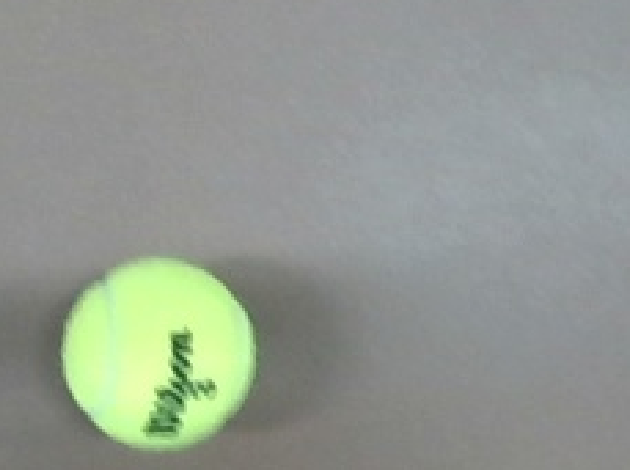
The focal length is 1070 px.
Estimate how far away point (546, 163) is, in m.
0.424
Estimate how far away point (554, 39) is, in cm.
41.9
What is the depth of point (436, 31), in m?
0.417
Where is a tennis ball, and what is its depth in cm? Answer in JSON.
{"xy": [155, 339], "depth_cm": 36.4}
